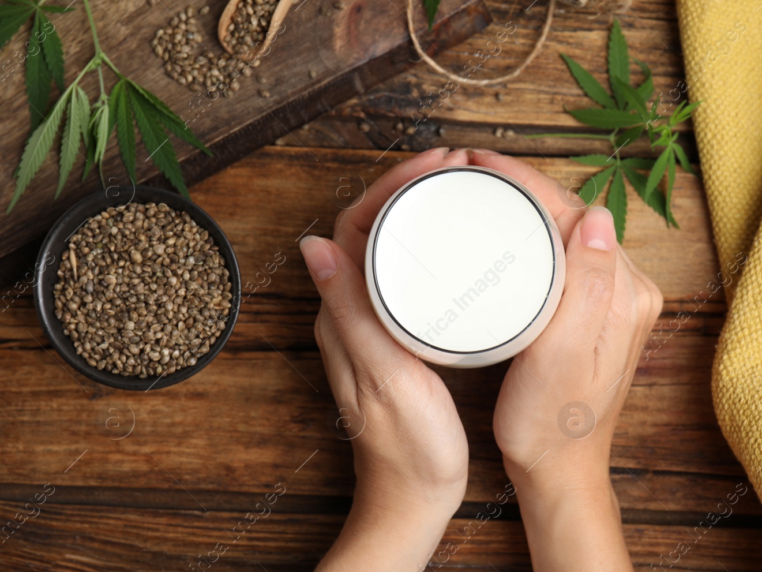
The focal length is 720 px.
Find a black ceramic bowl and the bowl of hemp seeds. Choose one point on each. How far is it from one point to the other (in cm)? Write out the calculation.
Black ceramic bowl: at (61, 246), depth ~ 33.0 cm
Bowl of hemp seeds: at (136, 288), depth ~ 33.7 cm
Difference in the image plane ~ 3.7 cm
Depth difference = 33.7 - 33.0 = 0.7 cm
Total distance = sqrt(difference in the image plane**2 + depth difference**2) = sqrt(3.7**2 + 0.7**2) = 3.8 cm
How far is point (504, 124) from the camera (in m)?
0.38
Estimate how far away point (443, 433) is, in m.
0.32
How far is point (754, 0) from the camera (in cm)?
36.3
